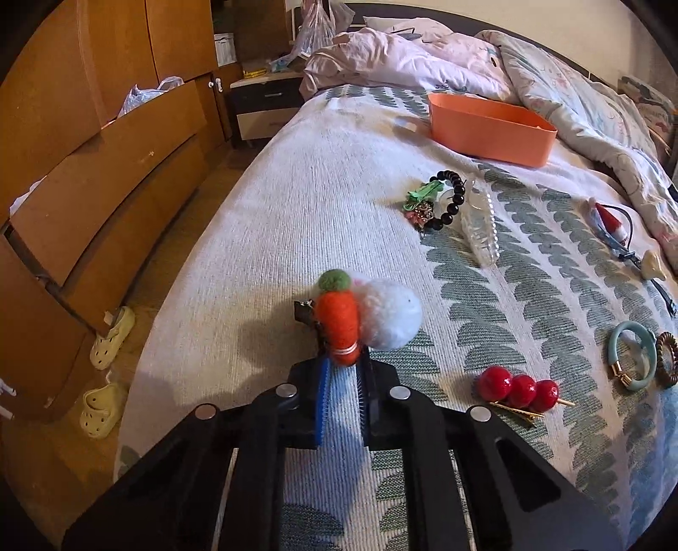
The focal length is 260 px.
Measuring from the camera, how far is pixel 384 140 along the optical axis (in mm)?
315

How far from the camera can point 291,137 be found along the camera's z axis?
14.23 inches

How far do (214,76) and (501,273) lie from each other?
1543mm

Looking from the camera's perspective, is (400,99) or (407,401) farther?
(400,99)

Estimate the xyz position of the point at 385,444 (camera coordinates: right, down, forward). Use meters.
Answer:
(0.013, 0.048, 0.062)

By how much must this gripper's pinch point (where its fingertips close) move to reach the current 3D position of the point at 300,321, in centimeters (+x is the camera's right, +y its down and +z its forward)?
(-2.2, -0.9, 1.7)

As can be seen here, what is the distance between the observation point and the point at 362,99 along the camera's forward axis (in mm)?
490

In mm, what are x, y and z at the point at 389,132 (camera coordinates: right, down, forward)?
(72, -210, 337)

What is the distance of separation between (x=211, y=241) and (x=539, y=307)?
0.917 feet

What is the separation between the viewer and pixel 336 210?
0.21m

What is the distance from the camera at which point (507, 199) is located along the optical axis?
0.24 metres

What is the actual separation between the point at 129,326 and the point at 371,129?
85.4cm

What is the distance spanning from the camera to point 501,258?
18.4cm

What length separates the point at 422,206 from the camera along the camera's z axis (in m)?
0.21

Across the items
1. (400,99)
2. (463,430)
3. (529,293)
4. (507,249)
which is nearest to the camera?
(463,430)

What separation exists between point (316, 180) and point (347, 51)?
2.235ft

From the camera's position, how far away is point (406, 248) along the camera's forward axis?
0.19 meters

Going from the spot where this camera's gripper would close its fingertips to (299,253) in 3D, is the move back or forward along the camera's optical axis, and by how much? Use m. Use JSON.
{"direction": "forward", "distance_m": 0.053}

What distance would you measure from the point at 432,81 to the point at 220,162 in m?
1.18

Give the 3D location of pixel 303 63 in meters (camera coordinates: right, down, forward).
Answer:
(-0.166, -0.946, 0.876)

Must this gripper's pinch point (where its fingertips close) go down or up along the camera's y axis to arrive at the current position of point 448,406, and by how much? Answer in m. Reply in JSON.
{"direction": "down", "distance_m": 0.033}

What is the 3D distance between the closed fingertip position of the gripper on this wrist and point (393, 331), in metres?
0.04

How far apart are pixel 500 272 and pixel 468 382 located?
98 mm

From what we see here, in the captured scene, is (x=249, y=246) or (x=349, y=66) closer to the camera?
(x=249, y=246)

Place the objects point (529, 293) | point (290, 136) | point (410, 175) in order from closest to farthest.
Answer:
1. point (529, 293)
2. point (410, 175)
3. point (290, 136)

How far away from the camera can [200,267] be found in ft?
0.65
